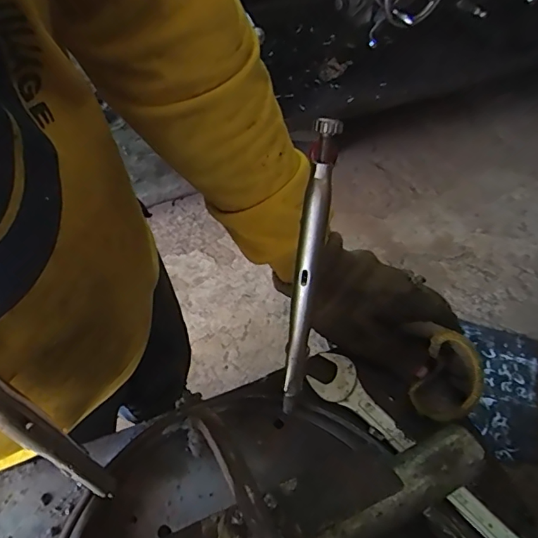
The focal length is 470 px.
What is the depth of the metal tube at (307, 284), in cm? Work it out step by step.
Endpoints: (329, 117), (287, 414)
Physical size ~ 17.3 cm
Size in pixels = sqrt((329 - 287)**2 + (414 - 117)**2) = 300 px
Distance from the camera = focal length * physical size / size in pixels = 470 * 17.3 / 300 = 27.1 cm
